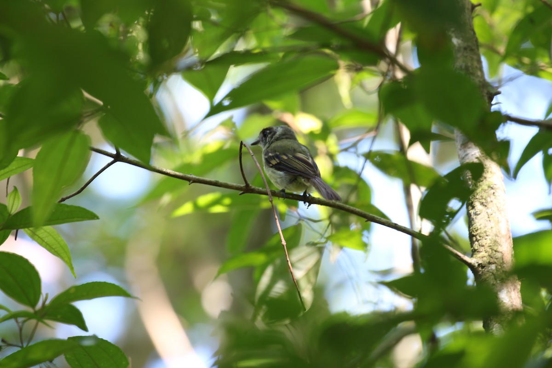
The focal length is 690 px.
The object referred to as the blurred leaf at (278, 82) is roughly 6.3in long.
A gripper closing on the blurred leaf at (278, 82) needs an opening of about 1.4in.
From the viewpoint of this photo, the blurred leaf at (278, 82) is 31.3in away.
